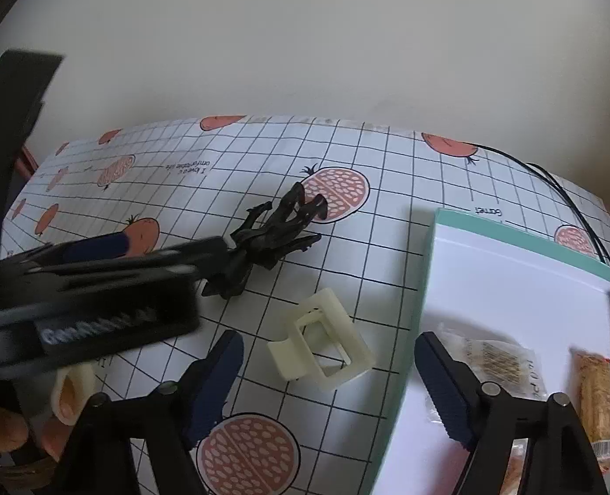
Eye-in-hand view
Say whether point (520, 383) sits closer to the lens than point (221, 41) does. Answer in JSON.

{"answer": true}

Which is farther away in this picture, point (420, 357) or point (406, 104)? Answer in JSON.

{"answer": "point (406, 104)"}

What's the camera's distance to point (146, 74)? Answer in mm. Answer in JSON.

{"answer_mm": 334}

Estimate the real-world distance between point (221, 41) and point (224, 125). Answer in mm. Answer in JSON.

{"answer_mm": 128}

For this image, determine the depth of point (187, 124). Answer in mm. Answer in JSON.

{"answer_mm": 338}

Need depth of point (224, 125) from the camera. Answer in mm. Answer in JSON.

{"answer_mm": 317}

